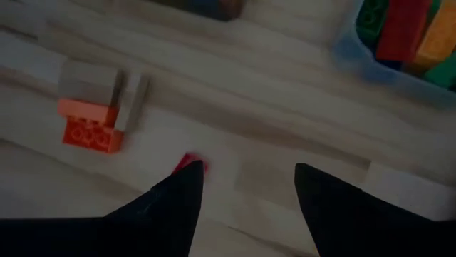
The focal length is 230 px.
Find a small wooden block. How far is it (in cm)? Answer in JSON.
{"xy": [89, 82], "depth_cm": 29.3}
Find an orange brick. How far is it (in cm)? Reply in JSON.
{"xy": [100, 113], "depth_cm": 27.5}
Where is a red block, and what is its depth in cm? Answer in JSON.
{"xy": [404, 25], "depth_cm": 23.2}
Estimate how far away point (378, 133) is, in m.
0.286
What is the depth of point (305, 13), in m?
0.297
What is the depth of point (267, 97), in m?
0.296
